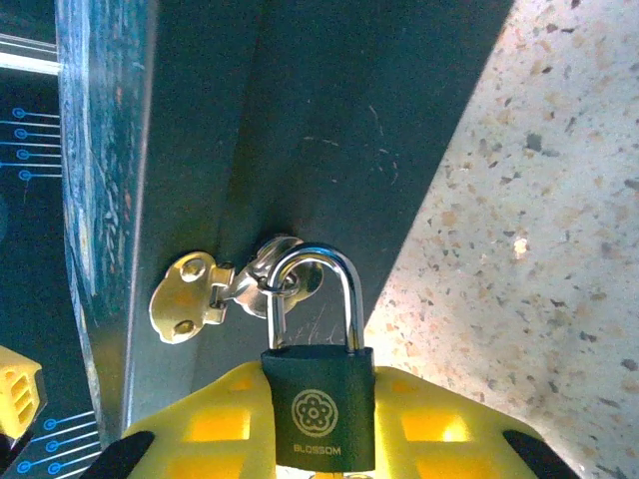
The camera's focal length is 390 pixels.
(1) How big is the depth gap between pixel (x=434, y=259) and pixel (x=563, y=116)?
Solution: Approx. 2.8 centimetres.
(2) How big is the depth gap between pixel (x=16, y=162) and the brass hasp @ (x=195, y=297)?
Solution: Approx. 57.9 centimetres.
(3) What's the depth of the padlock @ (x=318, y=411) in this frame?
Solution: Approx. 8.2 centimetres.
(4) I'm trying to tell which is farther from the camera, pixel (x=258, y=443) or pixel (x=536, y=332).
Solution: Pixel (x=536, y=332).
